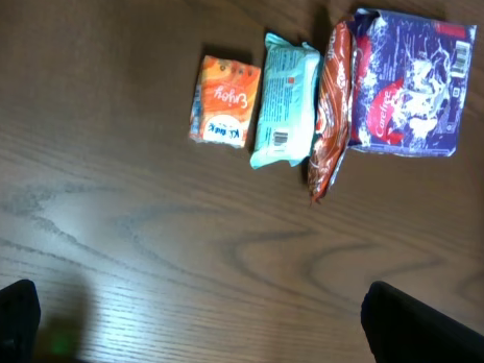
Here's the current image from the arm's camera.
If the image were rotated by two quarter turns, would the purple pack sit on the right or left?
=> Left.
Sorting detections by x ascending, would the purple pack come before or after an object sitting exactly at the image centre?
=> After.
Calling sorted(objects, key=lambda o: o.y) on pixel coordinates with y pointing down, which is first, the purple pack or the teal packet at pixel x=286, y=121?
=> The purple pack.
